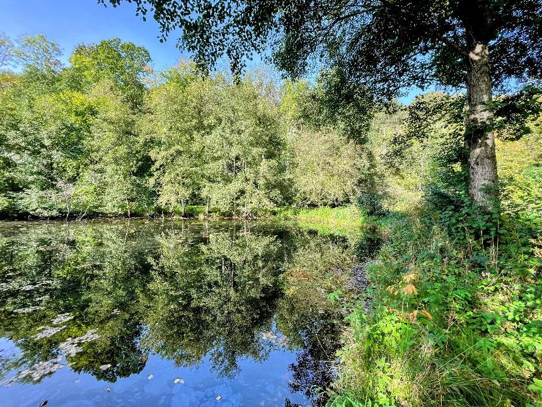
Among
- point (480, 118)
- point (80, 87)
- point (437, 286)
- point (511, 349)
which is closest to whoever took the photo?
point (511, 349)

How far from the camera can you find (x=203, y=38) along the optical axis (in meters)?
4.87

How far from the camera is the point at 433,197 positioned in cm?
819

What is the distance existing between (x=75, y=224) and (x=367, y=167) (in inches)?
1112

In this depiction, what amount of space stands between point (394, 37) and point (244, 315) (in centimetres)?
773

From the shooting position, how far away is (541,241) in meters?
3.31

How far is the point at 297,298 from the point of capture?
684 cm

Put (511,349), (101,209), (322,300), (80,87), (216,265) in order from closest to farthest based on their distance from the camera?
(511,349) → (322,300) → (216,265) → (101,209) → (80,87)

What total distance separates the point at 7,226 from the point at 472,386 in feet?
85.1

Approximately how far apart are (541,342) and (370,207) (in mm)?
19841

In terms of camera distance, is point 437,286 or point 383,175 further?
point 383,175

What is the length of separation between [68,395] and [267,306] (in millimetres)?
4163

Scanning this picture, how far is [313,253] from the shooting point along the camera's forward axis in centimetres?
1141

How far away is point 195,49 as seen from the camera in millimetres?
4984

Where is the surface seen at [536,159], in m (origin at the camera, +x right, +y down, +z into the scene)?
(20.90, -3.42, 18.38)

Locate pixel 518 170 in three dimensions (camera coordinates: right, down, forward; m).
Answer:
(19.20, -2.54, 18.08)

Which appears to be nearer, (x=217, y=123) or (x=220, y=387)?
(x=220, y=387)

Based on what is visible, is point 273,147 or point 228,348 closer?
point 228,348

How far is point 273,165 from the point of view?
23422mm

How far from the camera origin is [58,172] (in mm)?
22328

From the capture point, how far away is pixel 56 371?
3.96 metres

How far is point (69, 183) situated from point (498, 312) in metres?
29.5

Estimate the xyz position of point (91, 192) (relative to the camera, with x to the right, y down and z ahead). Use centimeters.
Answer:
(-1759, -105, 2291)
